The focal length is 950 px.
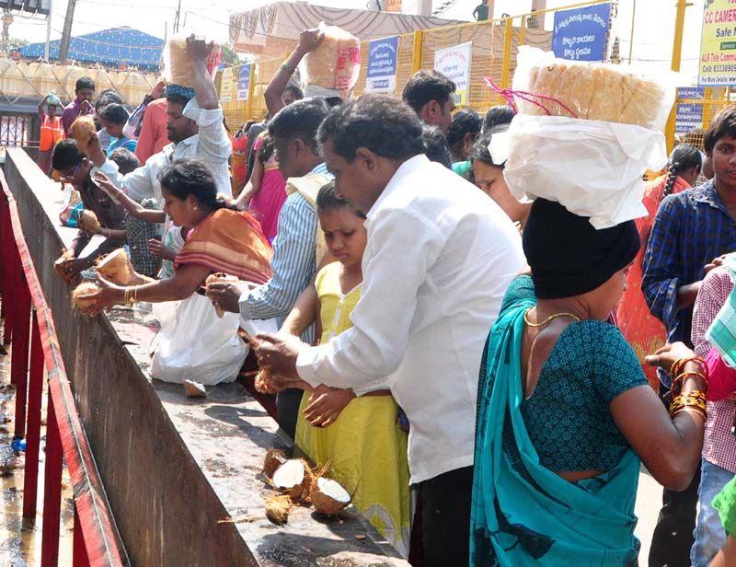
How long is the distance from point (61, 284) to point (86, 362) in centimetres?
129

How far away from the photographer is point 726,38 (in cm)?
800

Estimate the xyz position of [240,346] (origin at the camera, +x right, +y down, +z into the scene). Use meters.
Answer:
(-0.52, 0.26, 3.89)

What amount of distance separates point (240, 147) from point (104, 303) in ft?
14.9

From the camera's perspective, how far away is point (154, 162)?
5742 mm

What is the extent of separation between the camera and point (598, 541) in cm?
194

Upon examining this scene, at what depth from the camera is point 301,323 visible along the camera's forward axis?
3.20m

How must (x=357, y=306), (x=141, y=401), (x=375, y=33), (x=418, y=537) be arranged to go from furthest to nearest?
(x=375, y=33) → (x=141, y=401) → (x=418, y=537) → (x=357, y=306)

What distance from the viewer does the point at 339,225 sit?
3.02m

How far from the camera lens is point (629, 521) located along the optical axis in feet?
6.46

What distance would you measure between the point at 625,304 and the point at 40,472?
13.0 ft

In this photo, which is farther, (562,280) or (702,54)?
(702,54)

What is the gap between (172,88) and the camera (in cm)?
545

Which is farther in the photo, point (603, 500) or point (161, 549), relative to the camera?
point (161, 549)

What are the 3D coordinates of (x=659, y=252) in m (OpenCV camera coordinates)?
(1.12, -0.12, 3.68)

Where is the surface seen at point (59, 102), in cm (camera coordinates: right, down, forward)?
(-582, -341, 1798)

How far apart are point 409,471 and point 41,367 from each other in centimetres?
289

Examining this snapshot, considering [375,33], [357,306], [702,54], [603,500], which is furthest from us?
[375,33]

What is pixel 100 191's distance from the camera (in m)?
6.10

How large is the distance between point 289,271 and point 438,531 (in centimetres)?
111

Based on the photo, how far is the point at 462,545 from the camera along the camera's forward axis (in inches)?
104

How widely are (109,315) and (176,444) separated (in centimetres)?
175

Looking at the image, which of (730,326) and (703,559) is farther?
(703,559)
